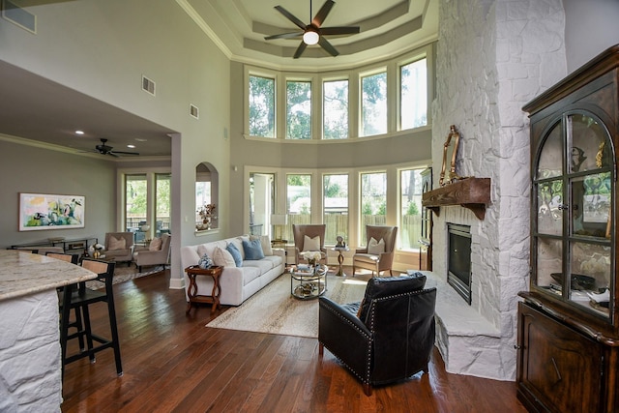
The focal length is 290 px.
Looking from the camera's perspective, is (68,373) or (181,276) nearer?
(68,373)

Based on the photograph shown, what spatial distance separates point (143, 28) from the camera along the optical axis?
15.0 ft

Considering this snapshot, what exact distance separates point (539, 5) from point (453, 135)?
55.6 inches

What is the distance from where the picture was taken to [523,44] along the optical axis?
97.7 inches

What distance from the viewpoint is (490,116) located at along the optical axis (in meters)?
2.64

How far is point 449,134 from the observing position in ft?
11.8

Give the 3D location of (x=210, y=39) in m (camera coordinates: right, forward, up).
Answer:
(-2.21, 6.50, 3.73)

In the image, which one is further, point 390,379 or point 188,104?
point 188,104

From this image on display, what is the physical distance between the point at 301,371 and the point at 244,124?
20.9ft

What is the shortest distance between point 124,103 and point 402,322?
4553mm

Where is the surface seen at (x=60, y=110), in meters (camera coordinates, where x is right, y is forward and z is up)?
(-3.70, 4.32, 1.42)

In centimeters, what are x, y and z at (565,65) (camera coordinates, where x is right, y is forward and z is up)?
(214, 243, 118)

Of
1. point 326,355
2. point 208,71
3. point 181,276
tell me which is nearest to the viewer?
point 326,355

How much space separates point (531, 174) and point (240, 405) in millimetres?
2826

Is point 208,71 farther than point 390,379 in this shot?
Yes

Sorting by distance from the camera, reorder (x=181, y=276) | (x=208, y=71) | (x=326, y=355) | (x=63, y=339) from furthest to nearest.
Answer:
(x=208, y=71)
(x=181, y=276)
(x=326, y=355)
(x=63, y=339)

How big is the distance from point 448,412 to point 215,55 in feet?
24.6

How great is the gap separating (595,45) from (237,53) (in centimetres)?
706

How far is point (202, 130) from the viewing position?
6.23 meters

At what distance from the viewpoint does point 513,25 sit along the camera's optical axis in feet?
8.19

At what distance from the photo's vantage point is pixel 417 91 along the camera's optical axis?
666 centimetres

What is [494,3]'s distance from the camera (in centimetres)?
254

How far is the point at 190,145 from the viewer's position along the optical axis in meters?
5.77
